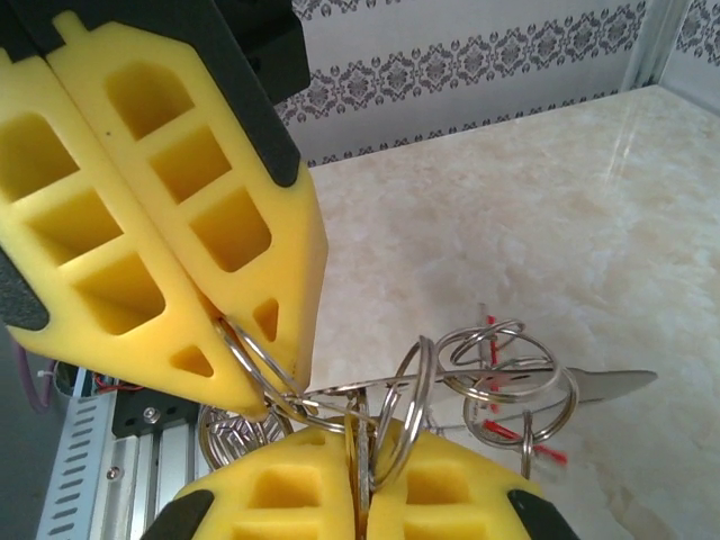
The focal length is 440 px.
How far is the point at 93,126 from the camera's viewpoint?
0.066m

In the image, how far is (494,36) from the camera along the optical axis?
64.0 centimetres

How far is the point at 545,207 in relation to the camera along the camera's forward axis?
20.10 inches

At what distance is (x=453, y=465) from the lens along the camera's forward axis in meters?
0.070

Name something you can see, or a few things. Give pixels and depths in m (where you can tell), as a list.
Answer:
- key [613, 383]: 0.352 m
- keyring [484, 371]
- red tag [512, 433]
- marble tabletop [540, 203]: 0.518 m

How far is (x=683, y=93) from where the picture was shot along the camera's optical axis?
26.55 inches

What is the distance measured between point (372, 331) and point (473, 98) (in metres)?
0.466

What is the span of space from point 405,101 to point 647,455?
1.805ft

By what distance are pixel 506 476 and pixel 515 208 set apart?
0.488 m

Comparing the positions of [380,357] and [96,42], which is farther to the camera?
[380,357]

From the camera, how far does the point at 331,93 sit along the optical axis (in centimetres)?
63.6

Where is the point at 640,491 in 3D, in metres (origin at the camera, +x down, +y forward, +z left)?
(0.147, 0.297, -0.190)

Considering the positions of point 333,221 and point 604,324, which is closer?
point 604,324

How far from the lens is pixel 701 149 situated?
0.554 m

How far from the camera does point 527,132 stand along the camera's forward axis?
0.630 m

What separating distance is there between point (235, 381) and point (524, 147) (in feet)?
2.019

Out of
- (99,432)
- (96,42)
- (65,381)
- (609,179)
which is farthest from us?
(609,179)

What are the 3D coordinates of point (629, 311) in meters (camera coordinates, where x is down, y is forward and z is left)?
(0.033, 0.398, -0.244)
